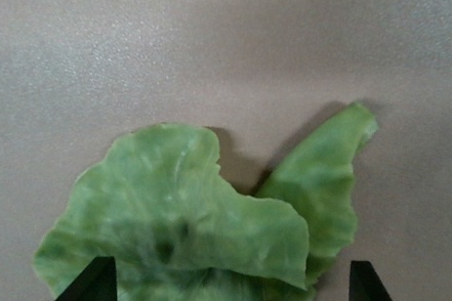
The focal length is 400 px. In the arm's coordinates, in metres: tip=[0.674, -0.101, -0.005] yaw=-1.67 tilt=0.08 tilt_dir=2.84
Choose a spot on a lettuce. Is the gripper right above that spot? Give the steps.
Lettuce: at (193, 258)
Where the gripper would land: (233, 279)
Offset right in the image ~ -0.015 m
Offset up in the image ~ 0.016 m
Image right, in the arm's axes = (cos(yaw), sin(yaw)) = (cos(-1.67), sin(-1.67)) = (-0.099, -0.995)
Image up, in the arm's axes = (-sin(yaw), cos(yaw)) = (0.995, -0.099)
Move = offset right * image right + offset up * image up = -0.015 * (-0.099, -0.995) + 0.016 * (0.995, -0.099) = (0.017, 0.013) m
New position = tip + move = (0.674, -0.101) + (0.017, 0.013) = (0.691, -0.088) m
Distance to move = sqrt(0.017**2 + 0.013**2) = 0.021 m
Lined up (within 0.02 m)? 0.021 >= 0.02, so no
